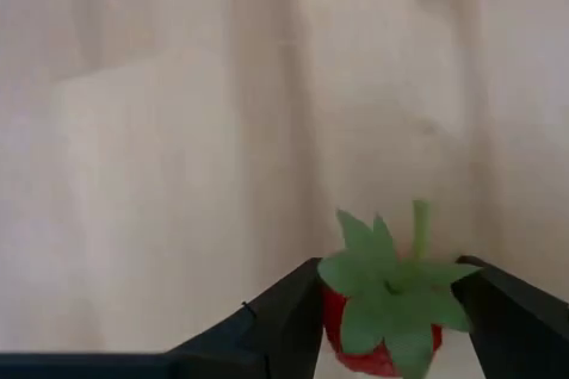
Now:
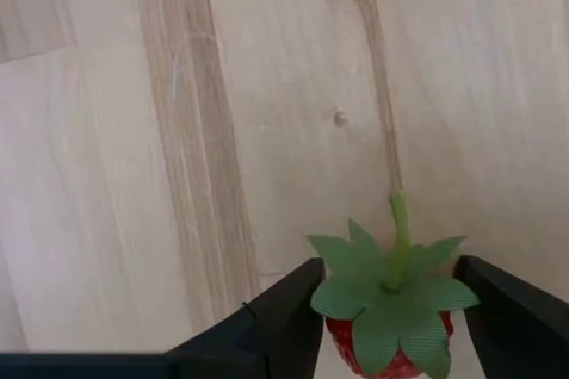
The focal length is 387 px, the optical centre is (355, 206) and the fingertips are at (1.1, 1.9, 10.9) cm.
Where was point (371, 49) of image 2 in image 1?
[467, 57]
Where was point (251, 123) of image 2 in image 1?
[338, 130]
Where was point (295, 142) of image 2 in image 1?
[382, 149]
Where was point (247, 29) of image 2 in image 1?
[340, 38]
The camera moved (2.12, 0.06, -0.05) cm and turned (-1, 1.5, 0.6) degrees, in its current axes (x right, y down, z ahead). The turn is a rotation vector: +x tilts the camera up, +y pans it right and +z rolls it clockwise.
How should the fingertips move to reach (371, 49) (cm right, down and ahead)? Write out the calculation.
Match in image 1: (467, 57)
Lens distortion: small
Without the rotation = (467, 57) rotated by (1, -1.5, -0.6) degrees = (455, 49)
Parallax in x = 455 - 371 = 84 px
Pixels from centre = 455 - 355 = 100 px
Depth = (focal length * move right - pixels from centre * move ahead) / parallax = (387 * 2.12 - 100 * (-0.05)) / 84 = (820.44 - (-5)) / 84 = 825.44 / 84 = 9.8 cm
Right of the camera = (x - centre x) * depth / focal length = (371 - 355) * 9.8 / 387 = 0.4 cm
Down from the camera = (y - centre y) * depth / focal length = (49 - 206) * 9.8 / 387 = -4.0 cm
Offset = (right, down, depth) - fingertips = (0.4, -4.0, 9.8) - (1.1, 1.9, 10.9) = (-0.7, -5.9, -1.1) cm
Would closing now pinch that exact spot? no
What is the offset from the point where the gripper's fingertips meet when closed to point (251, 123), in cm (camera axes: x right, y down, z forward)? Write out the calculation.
Match in image 1: (338, 130)
Lens distortion: small
Without the rotation = (338, 130) rotated by (1, -1.5, -0.6) degrees = (327, 123)
Parallax in x = 327 - 251 = 76 px
Pixels from centre = 327 - 355 = -28 px
Depth = (focal length * move right - pixels from centre * move ahead) / parallax = (387 * 2.12 - (-28) * (-0.05)) / 76 = (820.44 - 1.4) / 76 = 819.04 / 76 = 10.8 cm
Right of the camera = (x - centre x) * depth / focal length = (251 - 355) * 10.8 / 387 = -2.9 cm
Down from the camera = (y - centre y) * depth / focal length = (123 - 206) * 10.8 / 387 = -2.3 cm
Offset = (right, down, depth) - fingertips = (-2.9, -2.3, 10.8) - (1.1, 1.9, 10.9) = (-4.0, -4.2, -0.1) cm
Would closing now pinch that exact spot? no
